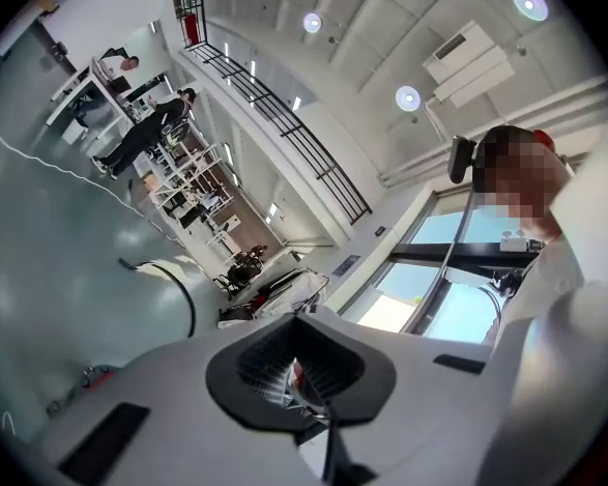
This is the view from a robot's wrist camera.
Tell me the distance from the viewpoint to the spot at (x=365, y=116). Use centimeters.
327.1 centimeters.

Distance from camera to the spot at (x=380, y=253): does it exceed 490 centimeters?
Nope.

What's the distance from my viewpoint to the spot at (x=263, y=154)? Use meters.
2.900 meters.

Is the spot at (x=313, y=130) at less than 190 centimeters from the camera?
Nope.

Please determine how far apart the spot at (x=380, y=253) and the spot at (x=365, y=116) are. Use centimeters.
355.7 centimeters.

